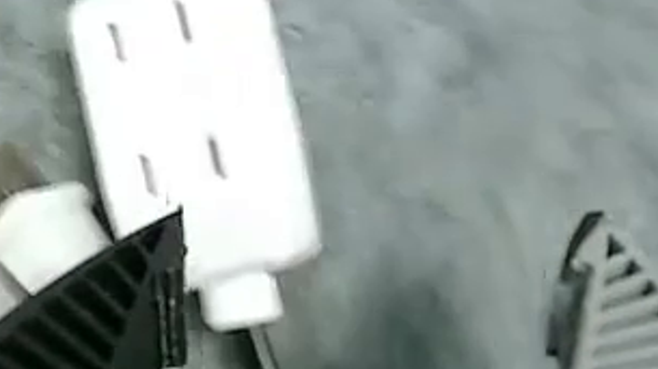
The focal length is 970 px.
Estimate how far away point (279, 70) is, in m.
0.154
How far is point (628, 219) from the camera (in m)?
0.145
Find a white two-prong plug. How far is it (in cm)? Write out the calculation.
Position in the image: (195, 126)
Edges: (98, 169), (299, 126)
Size in the image = √((299 - 98)² + (169 - 126)²) = 206 px
Real size ≈ 3.3 cm
Depth = focal length · real size / size in the image = 970 · 3.3 / 206 = 15.5 cm
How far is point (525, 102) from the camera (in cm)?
15.1
